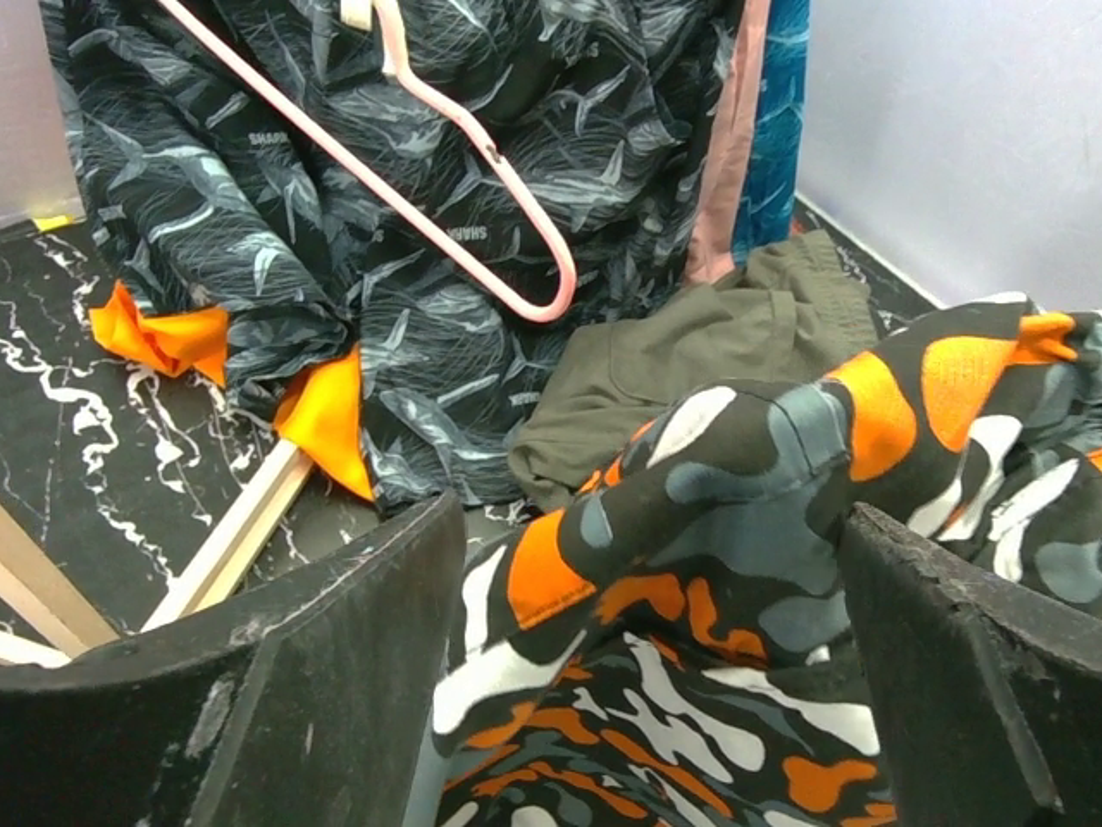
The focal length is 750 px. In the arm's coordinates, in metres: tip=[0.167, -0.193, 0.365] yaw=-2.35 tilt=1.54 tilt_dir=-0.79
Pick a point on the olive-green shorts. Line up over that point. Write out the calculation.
Olive-green shorts: pixel (699, 345)
Going straight down, the gripper lands at: (646, 509)
Offset right in the picture ≈ 0.100 m
Offset up in the picture ≈ 0.310 m
Picture right, in the arm's axes = (cos(yaw), sin(yaw)) = (cos(-2.35), sin(-2.35)) = (-0.703, -0.711)
Picture up, in the arm's axes = (-sin(yaw), cos(yaw)) = (0.711, -0.703)
Move = offset right × picture right + offset up × picture up = 0.100 × (-0.703, -0.711) + 0.310 × (0.711, -0.703) = (0.150, -0.289) m
New position = tip + move = (0.167, -0.193) + (0.150, -0.289) = (0.317, -0.482) m
Distance to move = √(0.150² + (-0.289)²) = 0.326 m
Lined up before moving (within 0.02 m)? 0.326 ≥ 0.02, so no
